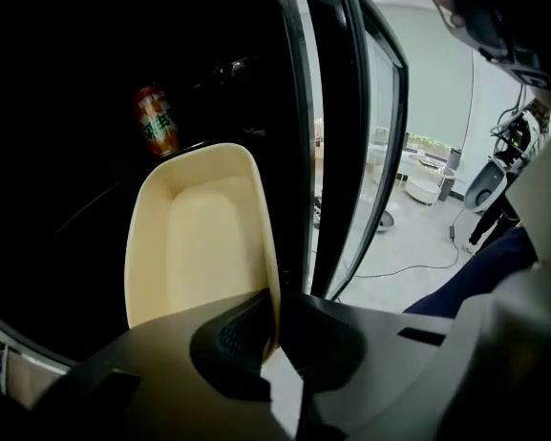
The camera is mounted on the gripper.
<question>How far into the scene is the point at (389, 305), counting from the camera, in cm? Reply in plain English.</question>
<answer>The camera is separated from the point at (389, 305) by 69.2cm.</answer>
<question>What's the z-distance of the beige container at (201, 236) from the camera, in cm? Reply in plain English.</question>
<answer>The beige container at (201, 236) has a depth from the camera of 13.7cm.</answer>
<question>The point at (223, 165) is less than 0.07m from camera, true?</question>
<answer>No.</answer>
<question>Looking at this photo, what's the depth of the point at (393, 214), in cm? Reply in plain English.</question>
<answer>The estimated depth of the point at (393, 214) from the camera is 124.6cm.</answer>
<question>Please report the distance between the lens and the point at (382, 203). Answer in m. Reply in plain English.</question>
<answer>The distance between the lens and the point at (382, 203) is 0.438m.</answer>
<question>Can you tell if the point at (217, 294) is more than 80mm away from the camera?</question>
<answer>Yes.</answer>
